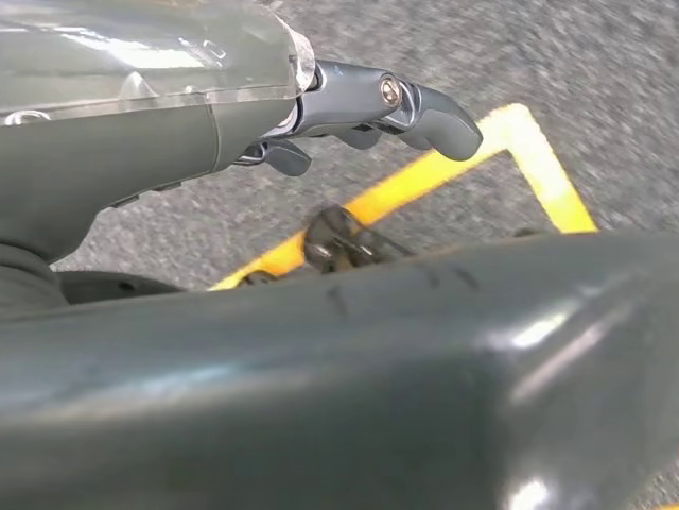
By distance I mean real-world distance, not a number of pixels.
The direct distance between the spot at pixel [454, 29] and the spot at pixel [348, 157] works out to 95 millimetres.
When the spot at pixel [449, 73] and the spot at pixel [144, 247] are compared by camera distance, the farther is the spot at pixel [144, 247].
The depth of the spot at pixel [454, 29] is 247 millimetres.
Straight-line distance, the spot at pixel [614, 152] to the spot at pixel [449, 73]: 100 millimetres.
